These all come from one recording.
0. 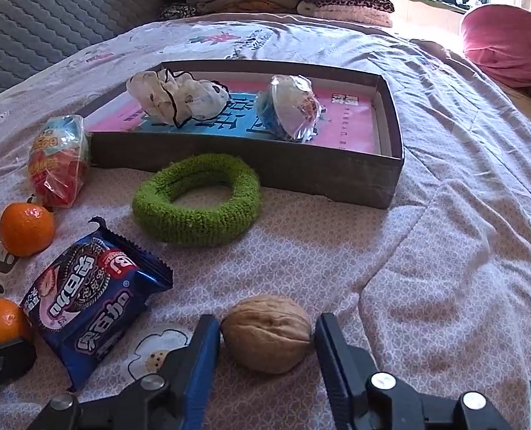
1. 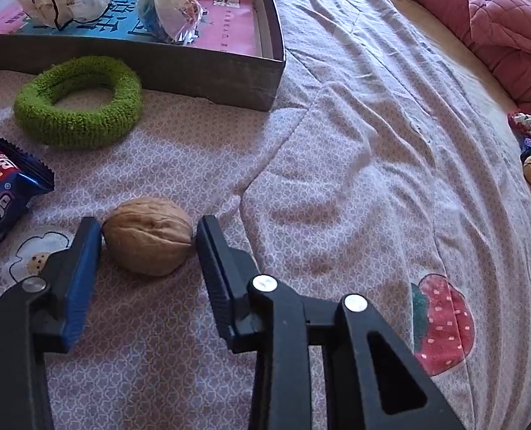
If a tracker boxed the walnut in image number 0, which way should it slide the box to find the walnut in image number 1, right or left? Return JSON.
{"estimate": "left"}

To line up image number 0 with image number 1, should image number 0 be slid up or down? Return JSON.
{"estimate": "up"}

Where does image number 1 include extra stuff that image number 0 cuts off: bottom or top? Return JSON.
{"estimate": "bottom"}

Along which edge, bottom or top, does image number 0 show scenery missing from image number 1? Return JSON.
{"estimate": "top"}

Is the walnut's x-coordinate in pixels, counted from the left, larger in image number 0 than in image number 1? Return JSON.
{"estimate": "yes"}

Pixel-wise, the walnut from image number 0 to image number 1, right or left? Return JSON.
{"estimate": "left"}

